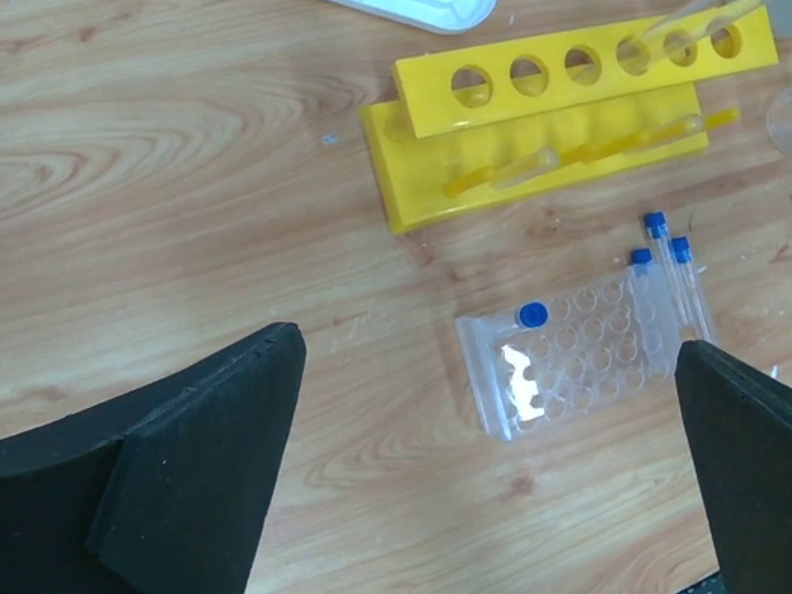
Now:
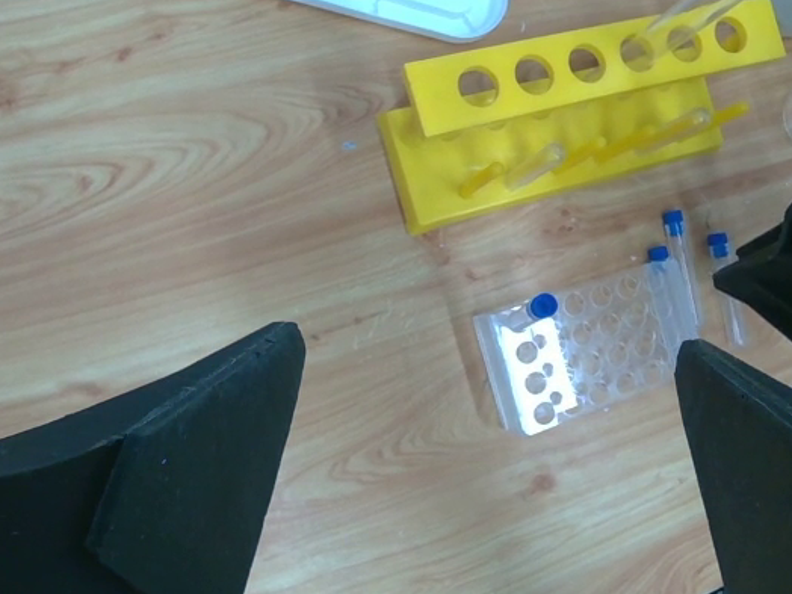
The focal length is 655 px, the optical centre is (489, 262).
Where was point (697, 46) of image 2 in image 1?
[692, 50]
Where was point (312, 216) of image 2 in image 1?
[290, 213]
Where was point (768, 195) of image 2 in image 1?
[749, 198]
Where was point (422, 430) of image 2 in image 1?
[401, 434]
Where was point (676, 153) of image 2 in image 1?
[662, 154]
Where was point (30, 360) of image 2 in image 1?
out of view
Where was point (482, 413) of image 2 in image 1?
[463, 416]
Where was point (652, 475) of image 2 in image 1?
[629, 477]
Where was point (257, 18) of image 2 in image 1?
[233, 0]
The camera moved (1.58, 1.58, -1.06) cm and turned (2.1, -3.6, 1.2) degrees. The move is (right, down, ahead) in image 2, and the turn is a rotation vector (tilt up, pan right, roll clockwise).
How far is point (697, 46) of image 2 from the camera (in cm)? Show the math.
Match in image 1: (692, 50)
Lens distortion: small
With the camera's turn undone = (692, 50) rotated by (-2.1, 3.6, -1.2) degrees = (731, 67)
Parallax in x = 731 − 697 = 34 px
Pixels from centre = 731 − 489 = 242 px
Depth = (focal length × move right − pixels from centre × move ahead) / parallax = (655 × 1.58 − 242 × (-1.06)) / 34 = (1034.9 − (-256.52)) / 34 = 1291.42 / 34 = 38.0 cm
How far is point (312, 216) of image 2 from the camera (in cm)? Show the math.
Match in image 1: (290, 213)
Lens distortion: small
With the camera's turn undone = (290, 213) rotated by (-2.1, 3.6, -1.2) degrees = (334, 241)
Parallax in y = 241 − 216 = 25 px
Pixels from centre = 241 − 262 = -21 px
Depth = (focal length × move down − pixels from centre × move ahead) / parallax = (655 × 1.58 − (-21) × (-1.06)) / 25 = (1034.9 − 22.26) / 25 = 1012.64 / 25 = 40.5 cm
